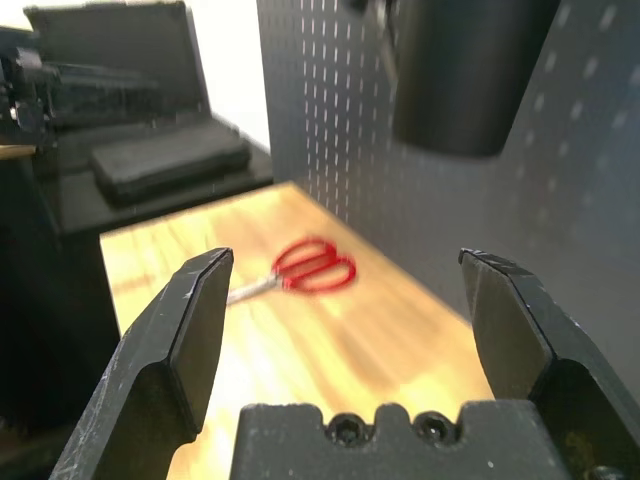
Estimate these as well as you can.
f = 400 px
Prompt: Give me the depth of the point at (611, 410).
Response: 6.6 centimetres

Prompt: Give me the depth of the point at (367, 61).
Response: 38.3 centimetres

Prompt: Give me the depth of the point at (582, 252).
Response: 25.3 centimetres

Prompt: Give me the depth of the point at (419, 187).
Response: 37.0 centimetres

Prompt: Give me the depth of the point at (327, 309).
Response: 39.5 centimetres

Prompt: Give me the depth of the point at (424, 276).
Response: 39.9 centimetres

